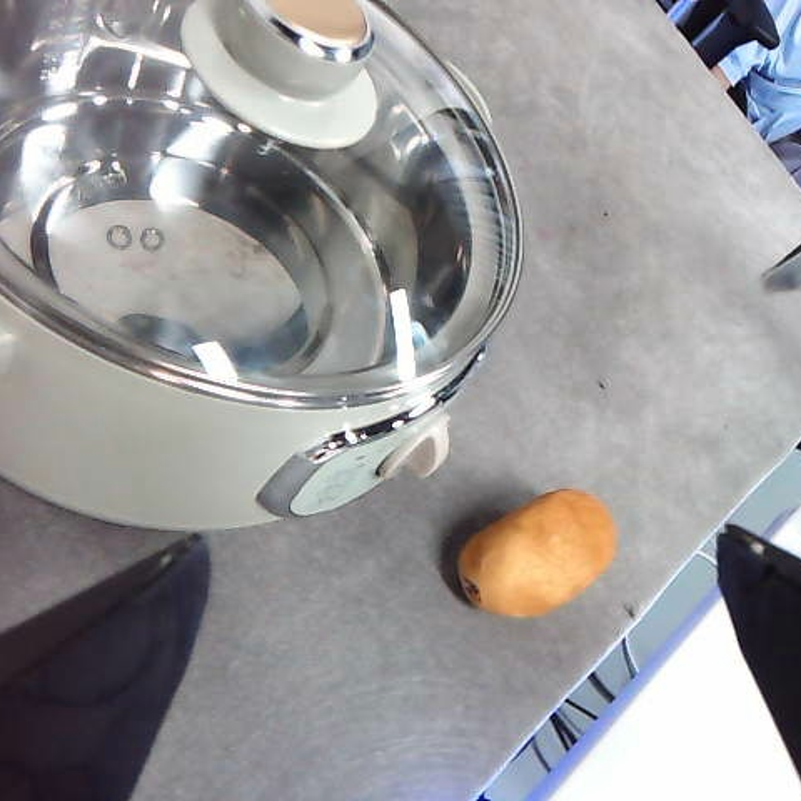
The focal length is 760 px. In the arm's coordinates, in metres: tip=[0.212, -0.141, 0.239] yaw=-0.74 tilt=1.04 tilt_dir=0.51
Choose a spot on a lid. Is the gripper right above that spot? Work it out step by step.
Lid: at (249, 199)
Spot straight below the gripper: (186, 765)
Gap right in the picture ≈ -0.030 m, ignoring height (the point only appears right of the landing spot because of the viewpoint)
Gap up in the picture ≈ 0.264 m
Picture right, in the arm's axes = (cos(yaw), sin(yaw)) = (cos(-0.74), sin(-0.74)) = (0.738, -0.674)
Picture up, in the arm's axes = (-sin(yaw), cos(yaw)) = (0.674, 0.738)
Move = gap right * picture right + gap up * picture up = -0.030 * (0.738, -0.674) + 0.264 * (0.674, 0.738) = (0.156, 0.215) m
New position = tip + move = (0.212, -0.141) + (0.156, 0.215) = (0.368, 0.074) m
Distance to move = sqrt(0.156^2 + 0.215^2) = 0.266 m
Lined up (within 0.02 m)? 0.266 >= 0.02, so no
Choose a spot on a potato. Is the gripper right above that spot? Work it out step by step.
Potato: at (531, 559)
Spot straight below the gripper: (186, 765)
Gap right in the picture ≈ 0.147 m
Gap up in the picture ≈ 0.102 m
Picture right, in the arm's axes = (cos(yaw), sin(yaw)) = (cos(-0.74), sin(-0.74)) = (0.738, -0.674)
Picture up, in the arm's axes = (-sin(yaw), cos(yaw)) = (0.674, 0.738)
Move = gap right * picture right + gap up * picture up = 0.147 * (0.738, -0.674) + 0.102 * (0.674, 0.738) = (0.177, -0.024) m
New position = tip + move = (0.212, -0.141) + (0.177, -0.024) = (0.389, -0.165) m
Distance to move = sqrt(0.177^2 + (-0.024)^2) = 0.179 m
Lined up (within 0.02 m)? 0.179 >= 0.02, so no
